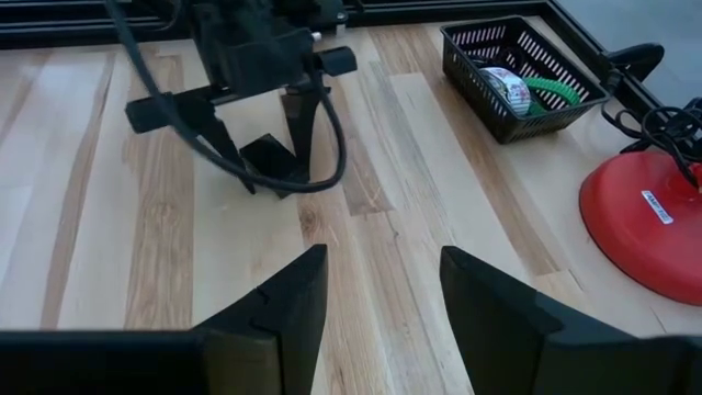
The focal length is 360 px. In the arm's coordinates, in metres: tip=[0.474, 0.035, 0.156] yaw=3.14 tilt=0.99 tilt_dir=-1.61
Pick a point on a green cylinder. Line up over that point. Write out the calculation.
Green cylinder: pixel (548, 87)
Where the gripper would land: (353, 371)
Error right in the picture ≈ 0.199 m
Error up in the picture ≈ 0.259 m
Picture right, in the arm's axes = (cos(yaw), sin(yaw)) = (cos(3.14), sin(3.14)) = (-1.000, 0.002)
Picture up, in the arm's axes = (-sin(yaw), cos(yaw)) = (-0.002, -1.000)
Move = error right * picture right + error up * picture up = 0.199 * (-1.000, 0.002) + 0.259 * (-0.002, -1.000) = (-0.200, -0.259) m
Goal = tip + move = (0.474, 0.035) + (-0.200, -0.259) = (0.274, -0.224) m
Distance to move = sqrt((-0.200)^2 + (-0.259)^2) = 0.327 m
Lined up to begin with (within 0.02 m)? 0.327 >= 0.02, so no
